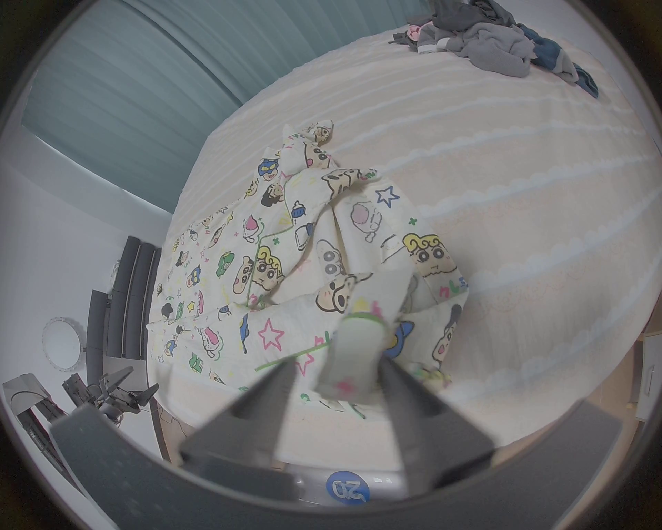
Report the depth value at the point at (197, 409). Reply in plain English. The point at (197, 409) sits 20.5 cm from the camera.
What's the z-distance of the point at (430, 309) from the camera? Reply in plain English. The point at (430, 309) lies at roughly 11.4 cm from the camera.
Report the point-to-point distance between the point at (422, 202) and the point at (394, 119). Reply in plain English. Measured in 3D, the distance from the point at (422, 202) to the point at (394, 119) is 16.0 cm.
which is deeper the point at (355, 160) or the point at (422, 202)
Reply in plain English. Between the point at (355, 160) and the point at (422, 202), the more distant from the lens is the point at (355, 160).
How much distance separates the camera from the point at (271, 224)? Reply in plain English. The point at (271, 224) sits 23.0 cm from the camera.
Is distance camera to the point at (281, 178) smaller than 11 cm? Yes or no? No.
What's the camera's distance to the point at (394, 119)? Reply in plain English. The z-distance from the camera to the point at (394, 119) is 20.9 cm.
